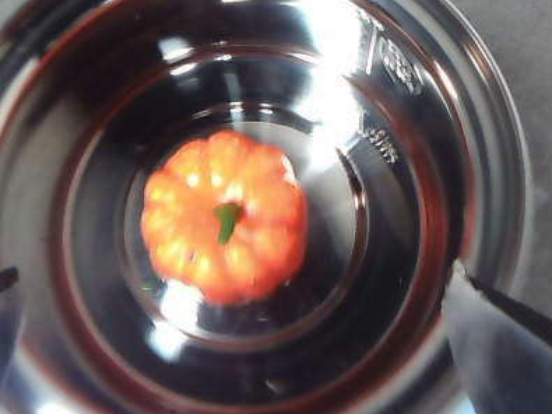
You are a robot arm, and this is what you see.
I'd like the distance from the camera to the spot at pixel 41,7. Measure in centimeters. 26.2 cm
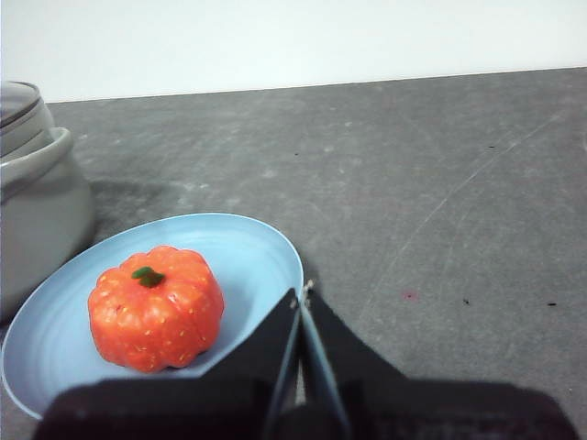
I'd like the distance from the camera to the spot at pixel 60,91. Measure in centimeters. 82.7 cm
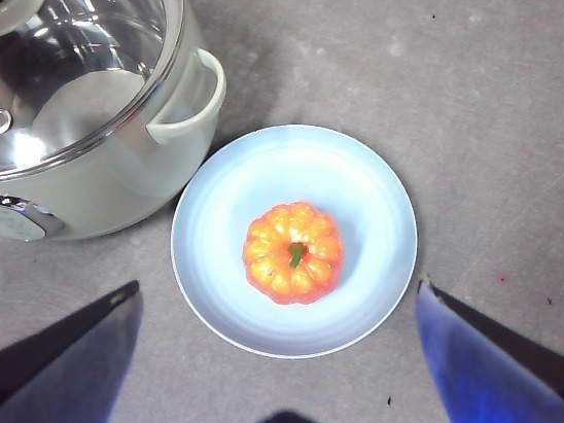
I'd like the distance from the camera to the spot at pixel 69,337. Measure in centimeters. 9.4 cm
